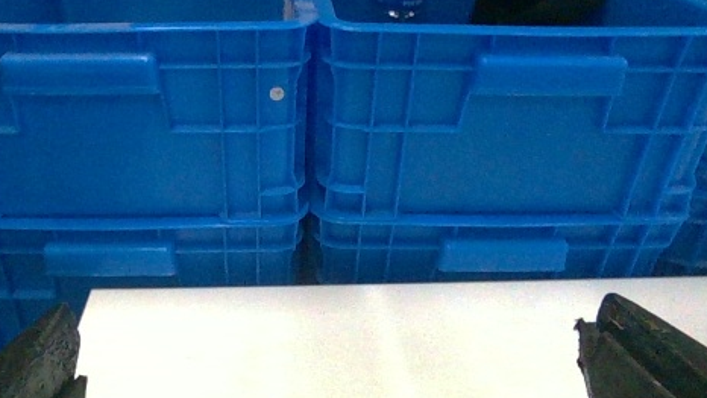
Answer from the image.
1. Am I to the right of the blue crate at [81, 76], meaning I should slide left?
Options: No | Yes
Yes
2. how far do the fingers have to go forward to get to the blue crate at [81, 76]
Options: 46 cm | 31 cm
31 cm
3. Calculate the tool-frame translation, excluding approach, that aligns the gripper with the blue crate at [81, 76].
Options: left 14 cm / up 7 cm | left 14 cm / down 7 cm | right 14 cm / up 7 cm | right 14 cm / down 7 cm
left 14 cm / down 7 cm
